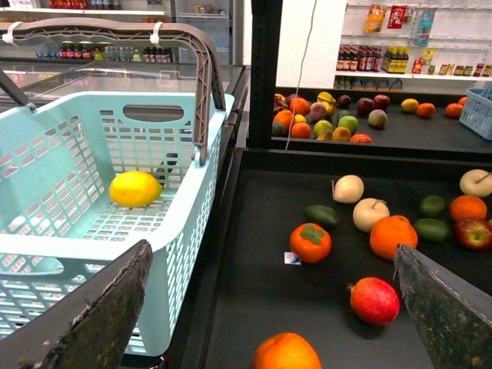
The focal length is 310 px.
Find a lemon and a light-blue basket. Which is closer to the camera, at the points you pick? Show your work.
Lemon: pixel (136, 188), depth ≈ 50.9 cm
Light-blue basket: pixel (46, 254), depth ≈ 18.6 cm
Depths: 18.6 < 50.9
Closer: light-blue basket
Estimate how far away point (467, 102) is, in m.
1.47
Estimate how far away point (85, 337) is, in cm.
6.4
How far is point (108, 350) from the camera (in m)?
0.07
